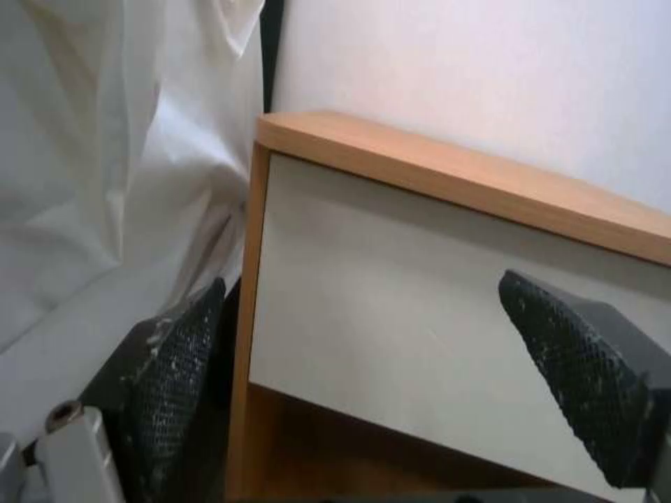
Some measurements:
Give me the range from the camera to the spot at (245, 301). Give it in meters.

0.282 meters

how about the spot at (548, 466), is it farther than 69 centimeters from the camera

no

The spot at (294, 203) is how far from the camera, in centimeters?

25.8 centimeters

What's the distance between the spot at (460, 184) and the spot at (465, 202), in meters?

0.010 meters

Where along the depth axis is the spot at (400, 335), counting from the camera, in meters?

0.273 meters

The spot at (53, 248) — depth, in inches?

6.9 inches

